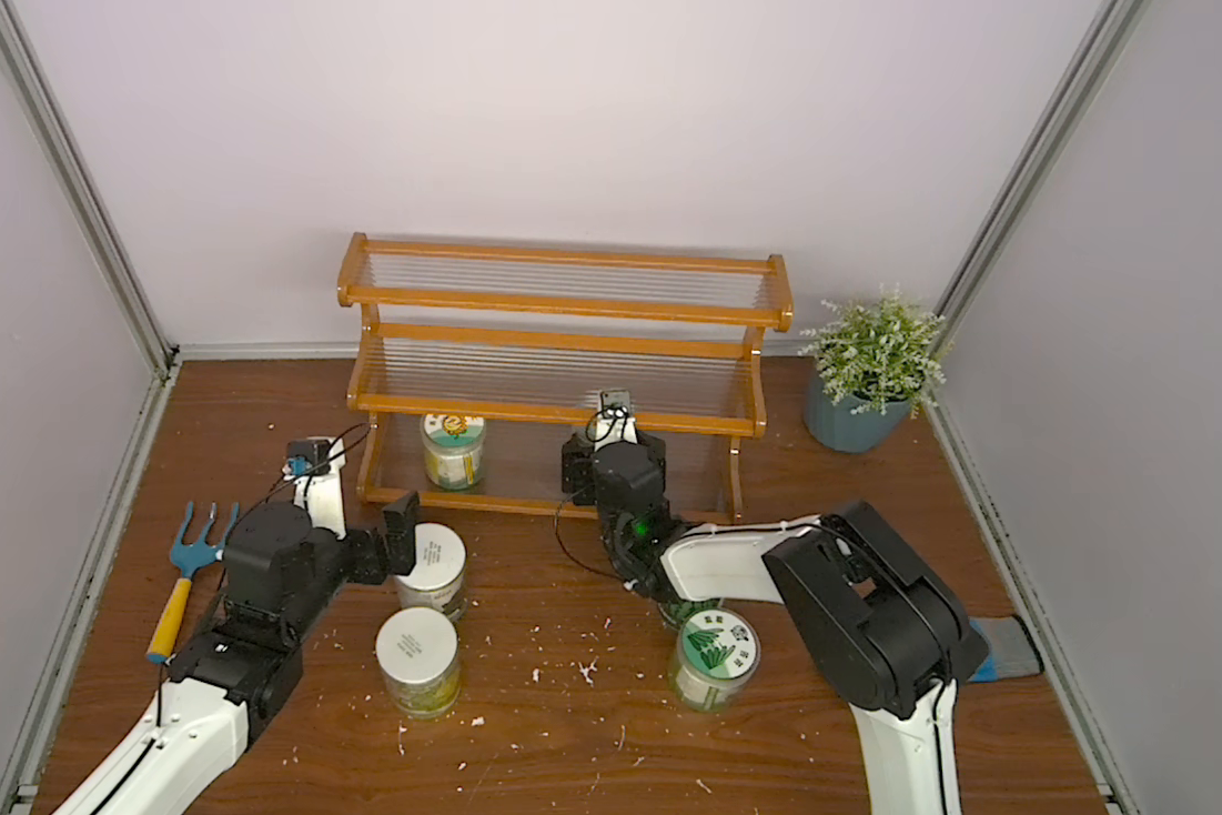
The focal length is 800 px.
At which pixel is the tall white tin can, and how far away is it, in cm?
(416, 647), 82.6 cm
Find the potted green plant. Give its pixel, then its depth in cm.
(850, 400), 101.1 cm
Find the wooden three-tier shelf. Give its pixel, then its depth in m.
(527, 344), 0.978 m
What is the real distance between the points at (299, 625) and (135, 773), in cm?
17.6
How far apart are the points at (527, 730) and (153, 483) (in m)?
0.61
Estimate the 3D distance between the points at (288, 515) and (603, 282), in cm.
45.1
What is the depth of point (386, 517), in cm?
74.4
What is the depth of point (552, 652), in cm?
92.7
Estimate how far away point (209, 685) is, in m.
0.58
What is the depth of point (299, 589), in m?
0.64
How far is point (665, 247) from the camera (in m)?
1.14
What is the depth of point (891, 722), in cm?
56.3
